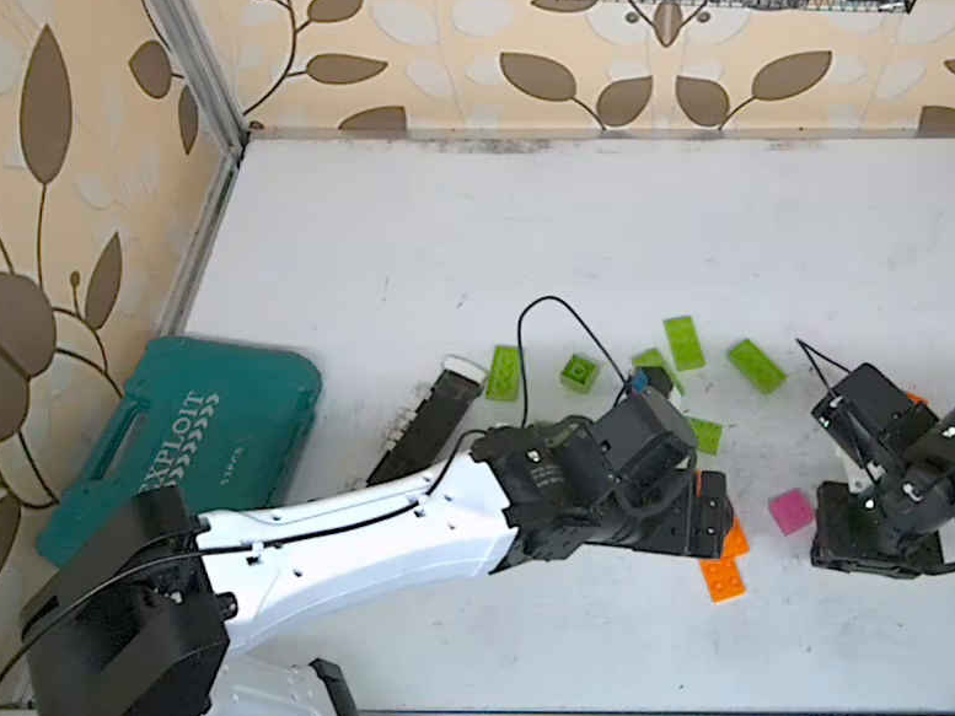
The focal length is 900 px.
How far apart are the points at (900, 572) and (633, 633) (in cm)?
25.1
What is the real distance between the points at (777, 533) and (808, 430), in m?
0.119
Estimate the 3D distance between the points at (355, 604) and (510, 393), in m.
0.482
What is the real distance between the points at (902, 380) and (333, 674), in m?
0.646
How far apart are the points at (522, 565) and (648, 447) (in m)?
0.112
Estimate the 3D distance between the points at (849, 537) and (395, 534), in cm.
41.0
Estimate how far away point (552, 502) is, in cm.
57.6
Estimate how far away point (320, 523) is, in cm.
49.0
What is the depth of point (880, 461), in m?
0.670
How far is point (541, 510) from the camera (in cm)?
56.4
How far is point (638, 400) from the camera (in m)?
0.621
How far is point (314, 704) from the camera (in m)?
0.627
